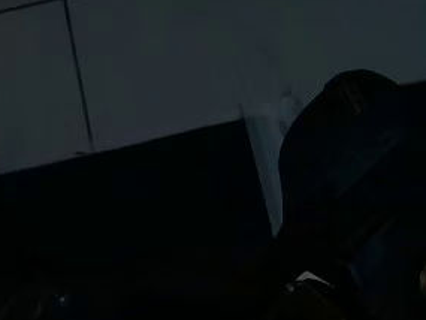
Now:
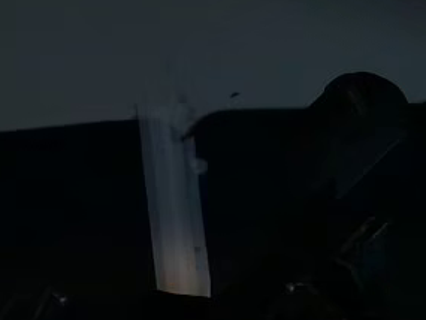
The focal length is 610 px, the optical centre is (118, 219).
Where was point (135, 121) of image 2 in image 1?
[241, 122]
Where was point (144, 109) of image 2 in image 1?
[249, 108]
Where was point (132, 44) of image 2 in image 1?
[227, 43]
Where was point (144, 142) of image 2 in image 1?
[253, 142]
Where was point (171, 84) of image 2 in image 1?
[273, 78]
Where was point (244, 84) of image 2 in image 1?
[350, 67]
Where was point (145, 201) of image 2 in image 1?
[262, 200]
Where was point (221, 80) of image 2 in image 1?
[325, 66]
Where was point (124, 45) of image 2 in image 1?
[220, 46]
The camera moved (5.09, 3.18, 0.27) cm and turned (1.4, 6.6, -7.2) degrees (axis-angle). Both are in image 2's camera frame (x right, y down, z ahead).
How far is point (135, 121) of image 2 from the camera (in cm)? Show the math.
Same point in image 1: (241, 122)
Lens distortion: small
With the camera's turn undone = (241, 122) rotated by (-1.4, -6.6, 7.2) degrees = (179, 150)
Shift in x = 179 - 135 = 44 px
Pixels from centre = 179 - 118 = 61 px
Depth = (focal length * move right - pixels from centre * move ahead) / shift = (610 * 5.09 - 61 * 0.27) / 44 = (3104.9 - 16.47) / 44 = 3088.43 / 44 = 70.2 cm
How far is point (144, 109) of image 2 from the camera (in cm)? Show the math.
Same point in image 1: (249, 108)
Lens distortion: small
With the camera's turn undone = (249, 108) rotated by (-1.4, -6.6, 7.2) degrees = (188, 138)
Shift in x = 188 - 144 = 44 px
Pixels from centre = 188 - 118 = 70 px
Depth = (focal length * move right - pixels from centre * move ahead) / shift = (610 * 5.09 - 70 * 0.27) / 44 = (3104.9 - 18.9) / 44 = 3086 / 44 = 70.1 cm
